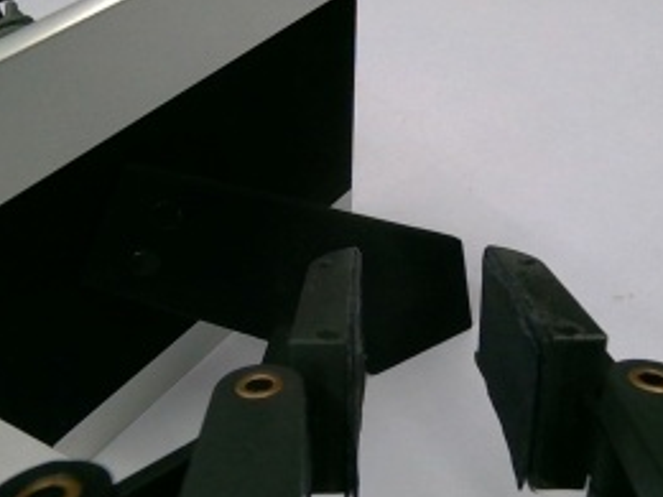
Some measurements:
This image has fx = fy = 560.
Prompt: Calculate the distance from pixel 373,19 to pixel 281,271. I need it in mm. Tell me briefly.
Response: About 316 mm apart.

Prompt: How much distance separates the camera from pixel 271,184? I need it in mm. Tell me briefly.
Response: Close to 208 mm.

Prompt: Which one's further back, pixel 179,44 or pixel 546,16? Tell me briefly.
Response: Probably pixel 546,16.

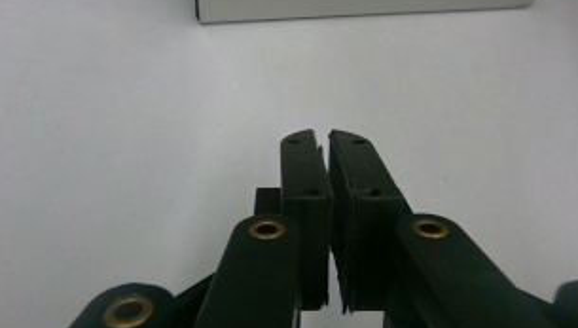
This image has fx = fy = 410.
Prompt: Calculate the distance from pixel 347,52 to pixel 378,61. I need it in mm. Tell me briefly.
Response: About 13 mm apart.

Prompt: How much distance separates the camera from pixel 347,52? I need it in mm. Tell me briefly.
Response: Close to 170 mm.

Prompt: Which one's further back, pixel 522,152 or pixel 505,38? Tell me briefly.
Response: Probably pixel 505,38.

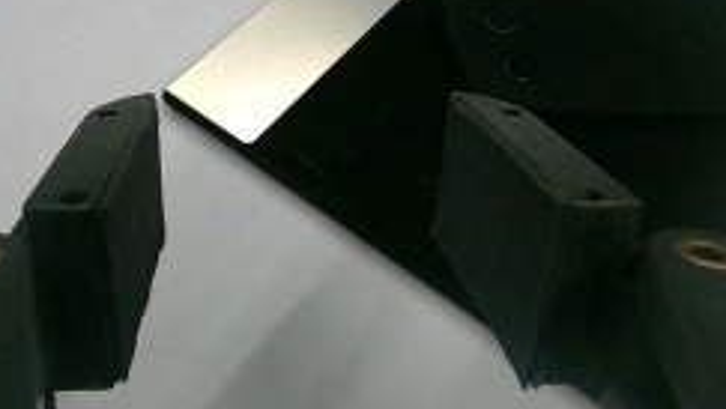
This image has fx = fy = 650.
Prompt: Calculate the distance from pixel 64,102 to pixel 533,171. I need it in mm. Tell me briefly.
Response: About 127 mm apart.

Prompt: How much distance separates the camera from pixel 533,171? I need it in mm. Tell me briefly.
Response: Close to 87 mm.

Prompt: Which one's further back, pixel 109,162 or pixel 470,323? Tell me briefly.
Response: Probably pixel 470,323.

